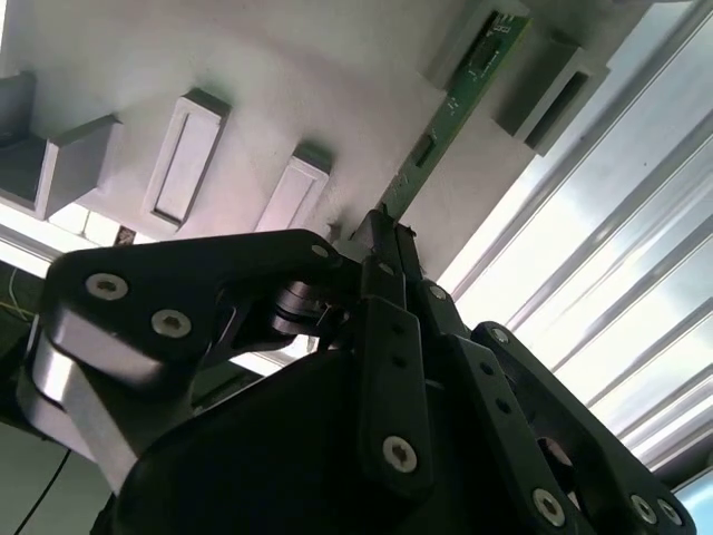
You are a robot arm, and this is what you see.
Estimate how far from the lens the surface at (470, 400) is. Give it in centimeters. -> 8.5 cm
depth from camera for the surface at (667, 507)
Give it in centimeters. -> 8.4 cm
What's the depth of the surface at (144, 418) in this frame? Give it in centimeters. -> 6.8 cm
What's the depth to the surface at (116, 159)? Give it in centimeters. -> 19.1 cm
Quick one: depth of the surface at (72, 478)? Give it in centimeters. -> 146.4 cm
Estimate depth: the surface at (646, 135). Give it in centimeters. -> 18.8 cm
